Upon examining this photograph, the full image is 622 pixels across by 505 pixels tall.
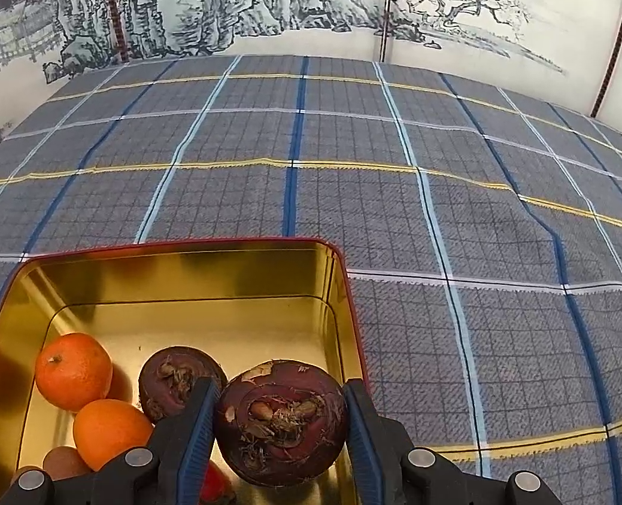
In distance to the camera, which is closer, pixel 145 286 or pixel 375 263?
pixel 145 286

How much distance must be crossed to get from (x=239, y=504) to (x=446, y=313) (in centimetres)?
15.7

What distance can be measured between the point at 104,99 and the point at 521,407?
56.2 cm

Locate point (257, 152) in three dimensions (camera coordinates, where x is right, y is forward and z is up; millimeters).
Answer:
(-45, 314, 88)

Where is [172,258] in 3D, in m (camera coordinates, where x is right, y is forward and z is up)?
(-0.069, 0.175, -0.002)

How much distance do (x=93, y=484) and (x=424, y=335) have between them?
181 millimetres

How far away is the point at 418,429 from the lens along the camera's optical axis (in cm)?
16.2

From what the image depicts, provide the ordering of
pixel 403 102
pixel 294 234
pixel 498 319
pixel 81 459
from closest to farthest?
pixel 81 459
pixel 498 319
pixel 294 234
pixel 403 102

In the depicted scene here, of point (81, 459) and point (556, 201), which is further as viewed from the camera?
point (556, 201)

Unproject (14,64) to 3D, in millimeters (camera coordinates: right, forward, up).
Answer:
(-627, 530, 441)

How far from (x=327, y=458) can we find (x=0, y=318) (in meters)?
0.168

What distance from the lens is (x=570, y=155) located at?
387 mm

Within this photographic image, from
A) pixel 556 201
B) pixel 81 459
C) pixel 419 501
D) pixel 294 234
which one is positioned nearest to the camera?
pixel 419 501

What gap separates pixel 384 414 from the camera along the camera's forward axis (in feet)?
0.550

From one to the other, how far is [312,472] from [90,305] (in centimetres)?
17.1

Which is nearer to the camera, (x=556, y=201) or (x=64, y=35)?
(x=556, y=201)

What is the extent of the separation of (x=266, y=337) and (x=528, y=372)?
0.519 ft

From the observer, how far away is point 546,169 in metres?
0.347

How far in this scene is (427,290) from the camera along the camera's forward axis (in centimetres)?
22.2

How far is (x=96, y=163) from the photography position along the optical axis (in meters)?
0.307

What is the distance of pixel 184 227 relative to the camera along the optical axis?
0.816ft

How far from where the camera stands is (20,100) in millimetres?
600

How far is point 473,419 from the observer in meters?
0.166
